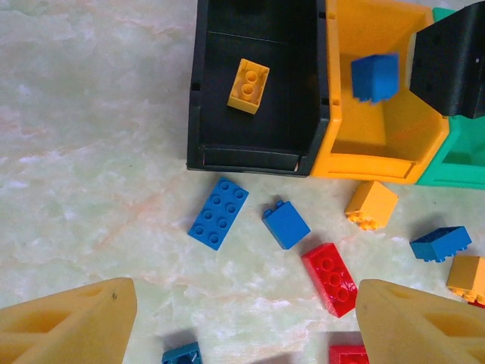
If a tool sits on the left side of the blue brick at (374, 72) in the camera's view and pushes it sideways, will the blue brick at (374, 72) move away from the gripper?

yes

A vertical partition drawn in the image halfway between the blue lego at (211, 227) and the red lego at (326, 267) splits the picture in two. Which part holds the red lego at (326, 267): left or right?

right

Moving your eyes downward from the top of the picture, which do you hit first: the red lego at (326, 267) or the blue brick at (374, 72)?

the blue brick

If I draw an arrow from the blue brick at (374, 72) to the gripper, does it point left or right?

left

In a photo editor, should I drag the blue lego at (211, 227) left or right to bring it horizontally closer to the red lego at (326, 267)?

right

